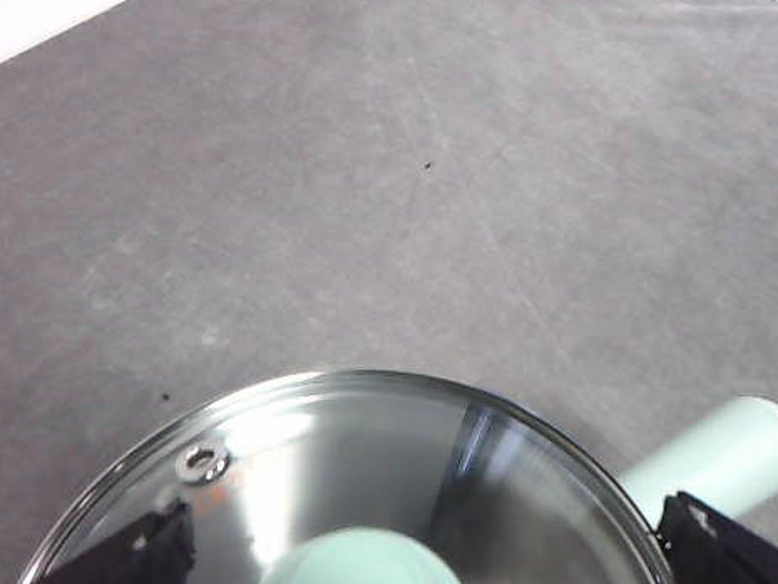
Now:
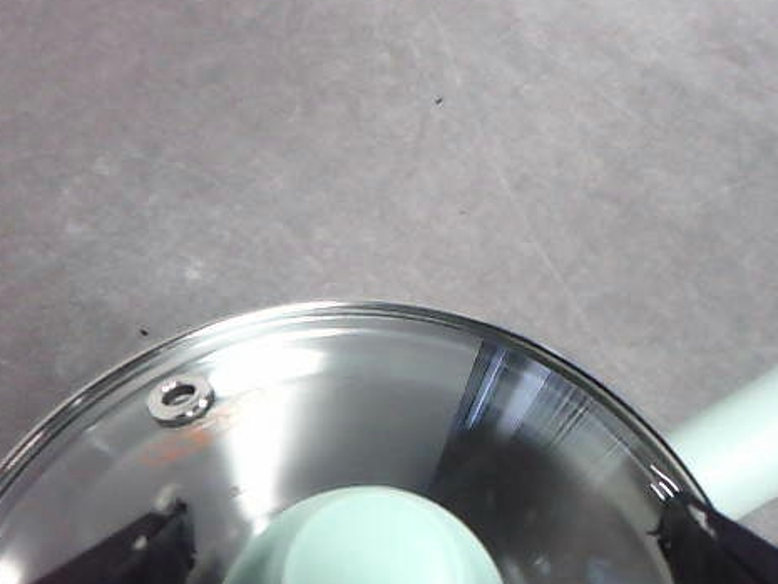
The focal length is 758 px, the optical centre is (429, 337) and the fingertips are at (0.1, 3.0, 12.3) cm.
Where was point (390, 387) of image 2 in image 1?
[384, 442]
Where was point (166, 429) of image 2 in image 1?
[191, 488]
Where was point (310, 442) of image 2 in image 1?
[314, 493]
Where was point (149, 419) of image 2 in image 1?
[177, 480]
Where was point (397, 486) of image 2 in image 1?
[388, 525]
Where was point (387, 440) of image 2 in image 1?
[383, 489]
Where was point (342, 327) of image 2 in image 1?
[339, 391]
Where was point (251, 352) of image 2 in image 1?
[260, 417]
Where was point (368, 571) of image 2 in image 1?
out of view
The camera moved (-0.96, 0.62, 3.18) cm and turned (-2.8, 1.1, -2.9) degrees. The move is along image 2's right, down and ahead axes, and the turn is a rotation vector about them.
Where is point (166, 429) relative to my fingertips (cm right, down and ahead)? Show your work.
Same point in image 1: (191, 488)
Lens distortion: small
Without the rotation = (191, 488) rotated by (2.8, -1.1, 2.9) degrees = (171, 438)
Disparity in y = 438 − 429 = 9 px, too small to triangulate
Depth ≈ 15.7 cm
Right of the camera = (x − centre x) × depth / focal length = (166 − 429) × 15.7 / 758 = -5.4 cm
Down from the camera = (y − centre y) × depth / focal length = (429 − 337) × 15.7 / 758 = 1.9 cm
Offset = (right, down, depth) − fingertips = (-5.4, 1.9, 15.7) − (0.1, 3.0, 12.3) = (-5.5, -1.1, 3.4) cm
Would the fingertips close on that exact spot? no
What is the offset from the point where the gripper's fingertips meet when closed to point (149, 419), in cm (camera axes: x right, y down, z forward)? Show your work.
Same point in image 1: (177, 480)
Lens distortion: small
Without the rotation = (177, 480) rotated by (2.8, -1.1, 2.9) degrees = (157, 430)
Disparity in y = 430 − 419 = 11 px
Pixels from centre = 430 − 337 = 93 px
Depth = (focal length × move down − pixels from centre × move ahead) / disparity = (758 × 0.62 − 93 × 3.18) / 11 = (469.96 − 295.74) / 11 = 174.22 / 11 = 15.8 cm
Right of the camera = (x − centre x) × depth / focal length = (149 − 429) × 15.8 / 758 = -5.8 cm
Down from the camera = (y − centre y) × depth / focal length = (419 − 337) × 15.8 / 758 = 1.7 cm
Offset = (right, down, depth) − fingertips = (-5.8, 1.7, 15.8) − (0.1, 3.0, 12.3) = (-5.9, -1.3, 3.5) cm
Would the fingertips close on that exact spot? no
